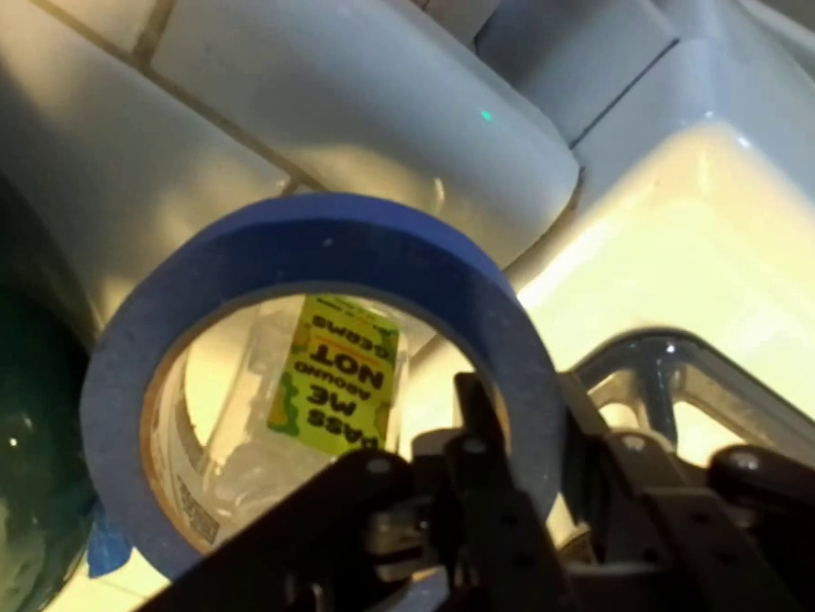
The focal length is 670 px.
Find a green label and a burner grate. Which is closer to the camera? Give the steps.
Green label: at (339, 376), depth: about 16.7 cm
Burner grate: at (658, 367), depth: about 20.0 cm
Depths: 16.7 < 20.0
Closer to the camera: green label
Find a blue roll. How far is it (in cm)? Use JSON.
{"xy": [118, 403], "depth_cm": 13.9}
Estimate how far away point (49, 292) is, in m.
0.154
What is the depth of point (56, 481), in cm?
17.0
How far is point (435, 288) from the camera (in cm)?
12.7
